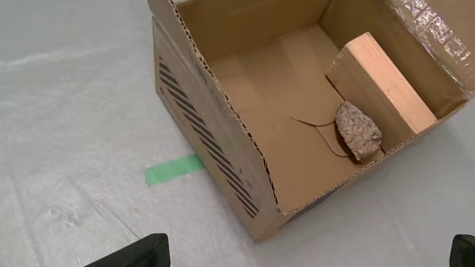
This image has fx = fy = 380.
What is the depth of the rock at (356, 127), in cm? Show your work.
Actual span ~ 6.9 cm
Edge pixels: (341, 104), (373, 153)
Span in pixels = sqrt((373 - 341)**2 + (153 - 104)**2) = 59 px
Depth = focal length * actual span / span in pixels = 380 * 6.9 / 59 = 44.4 cm
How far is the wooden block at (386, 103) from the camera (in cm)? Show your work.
Actual span ~ 12.4 cm
Edge pixels: (343, 47), (412, 136)
Span in pixels = sqrt((412 - 343)**2 + (136 - 47)**2) = 113 px
Depth = focal length * actual span / span in pixels = 380 * 12.4 / 113 = 41.7 cm
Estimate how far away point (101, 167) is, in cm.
37.6
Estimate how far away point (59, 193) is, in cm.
35.8
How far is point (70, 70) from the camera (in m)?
0.403
